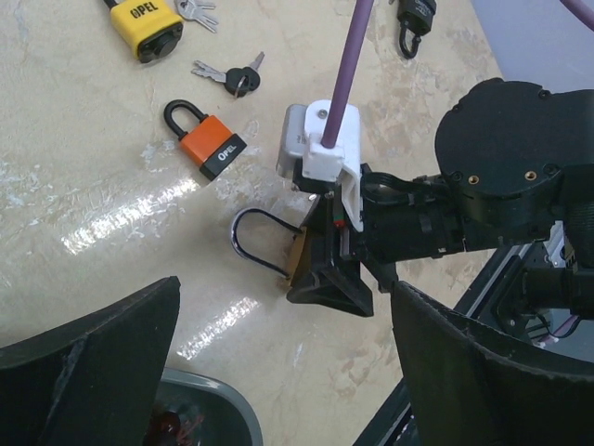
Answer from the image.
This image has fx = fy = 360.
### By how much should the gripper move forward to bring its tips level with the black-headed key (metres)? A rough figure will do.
0.24 m.

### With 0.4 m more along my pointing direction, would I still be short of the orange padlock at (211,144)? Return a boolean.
False

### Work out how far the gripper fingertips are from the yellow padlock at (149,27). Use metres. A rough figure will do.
0.26 m.

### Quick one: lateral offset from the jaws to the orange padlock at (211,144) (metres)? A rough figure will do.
Left by 0.07 m.

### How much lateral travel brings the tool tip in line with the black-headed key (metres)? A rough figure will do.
Left by 0.05 m.

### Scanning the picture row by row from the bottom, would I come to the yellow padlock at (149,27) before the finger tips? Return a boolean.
False.

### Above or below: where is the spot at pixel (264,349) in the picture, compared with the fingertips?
Below.

